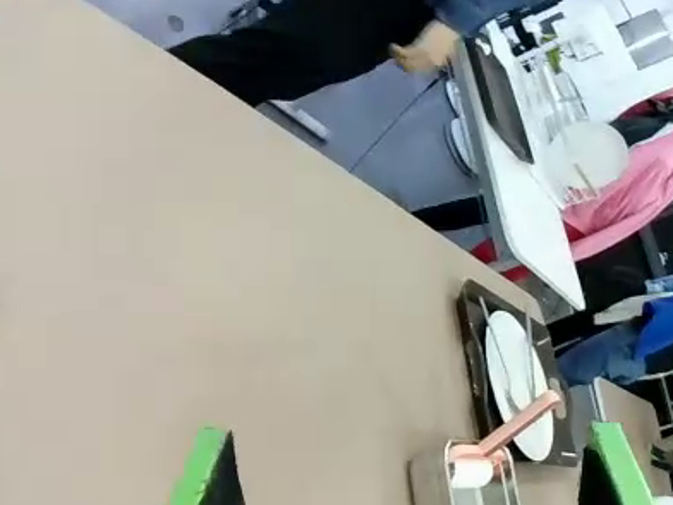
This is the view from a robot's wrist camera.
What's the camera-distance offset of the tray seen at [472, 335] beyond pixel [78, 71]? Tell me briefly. About 0.41 meters further away.
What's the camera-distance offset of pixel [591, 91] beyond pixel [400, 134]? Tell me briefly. About 1.29 meters further away.
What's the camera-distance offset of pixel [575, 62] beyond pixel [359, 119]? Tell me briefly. About 1.35 meters further away.
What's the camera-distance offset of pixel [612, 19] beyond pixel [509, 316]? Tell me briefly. About 3.52 meters further away.
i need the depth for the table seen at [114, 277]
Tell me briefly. Close to 0.44 meters.
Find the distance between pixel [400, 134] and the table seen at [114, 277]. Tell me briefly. About 2.85 meters.
